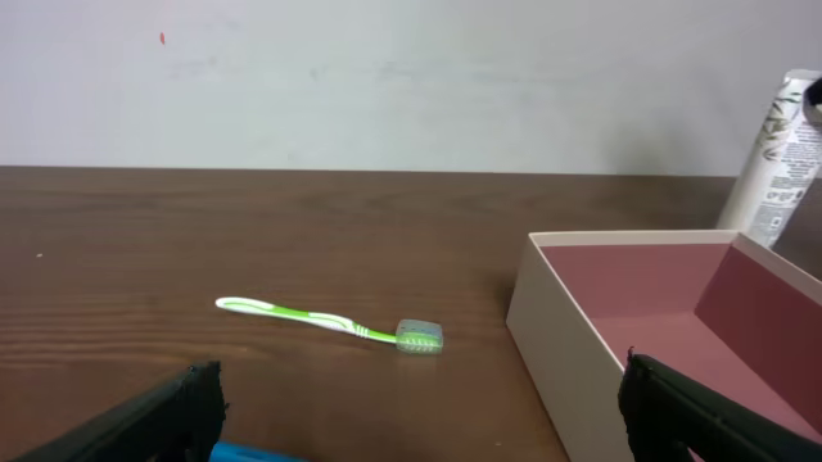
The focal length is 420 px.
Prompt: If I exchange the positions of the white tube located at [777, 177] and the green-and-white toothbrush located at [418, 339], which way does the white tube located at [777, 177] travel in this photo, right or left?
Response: Left.

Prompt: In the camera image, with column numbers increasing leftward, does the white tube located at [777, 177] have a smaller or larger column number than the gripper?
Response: Smaller.

